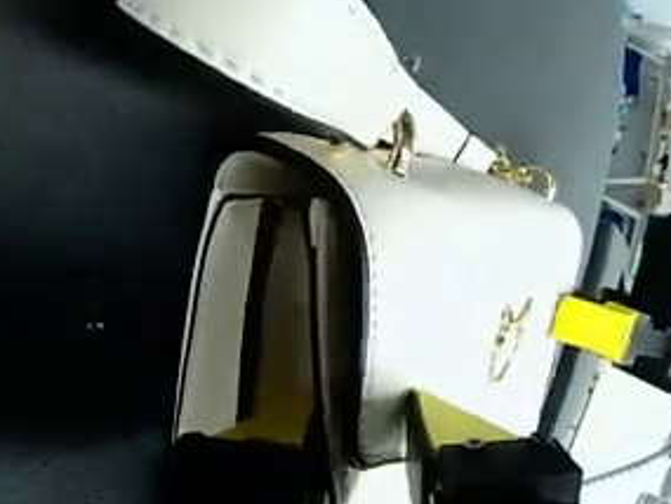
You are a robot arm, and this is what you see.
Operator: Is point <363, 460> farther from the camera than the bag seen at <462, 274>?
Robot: no
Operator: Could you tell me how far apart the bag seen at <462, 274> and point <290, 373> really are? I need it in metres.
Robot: around 0.052 m
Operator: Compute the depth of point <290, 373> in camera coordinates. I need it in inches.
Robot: around 4.2 in
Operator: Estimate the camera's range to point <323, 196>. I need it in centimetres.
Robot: around 9.8 cm
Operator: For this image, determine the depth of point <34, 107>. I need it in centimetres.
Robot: around 7.1 cm
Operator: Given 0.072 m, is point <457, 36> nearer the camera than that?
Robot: no
